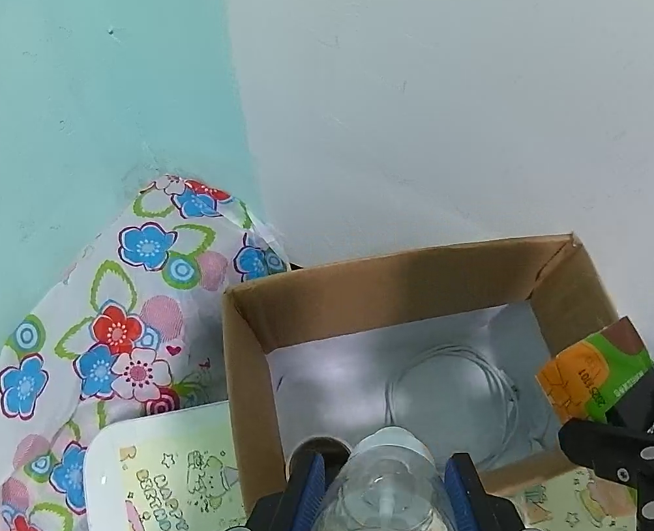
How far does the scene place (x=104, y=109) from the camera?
0.382 metres

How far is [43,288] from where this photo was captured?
1.370ft

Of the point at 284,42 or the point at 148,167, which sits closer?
the point at 284,42

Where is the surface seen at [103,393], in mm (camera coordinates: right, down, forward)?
(-255, 127, 382)

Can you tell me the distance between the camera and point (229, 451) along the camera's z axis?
1.062 ft

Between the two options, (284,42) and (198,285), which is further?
(198,285)

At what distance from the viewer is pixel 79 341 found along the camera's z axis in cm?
39.7

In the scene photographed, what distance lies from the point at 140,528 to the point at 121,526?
22 mm

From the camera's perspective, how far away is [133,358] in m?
0.403

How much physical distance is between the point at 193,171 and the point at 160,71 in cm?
16.6

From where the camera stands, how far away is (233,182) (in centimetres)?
53.3

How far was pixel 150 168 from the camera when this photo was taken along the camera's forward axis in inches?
19.34

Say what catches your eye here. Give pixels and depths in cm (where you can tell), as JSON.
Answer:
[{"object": "packet", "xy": [606, 378]}, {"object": "open cardboard box", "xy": [312, 294]}, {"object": "floral cloth", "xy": [104, 359], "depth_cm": 39.7}]

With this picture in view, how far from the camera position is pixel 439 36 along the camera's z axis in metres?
0.265

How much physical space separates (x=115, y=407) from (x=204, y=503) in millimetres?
157

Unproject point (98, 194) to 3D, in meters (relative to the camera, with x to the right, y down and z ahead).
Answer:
(-0.285, -0.102, 0.438)

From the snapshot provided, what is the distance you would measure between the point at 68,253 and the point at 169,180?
16.5cm

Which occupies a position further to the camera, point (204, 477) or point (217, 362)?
point (217, 362)
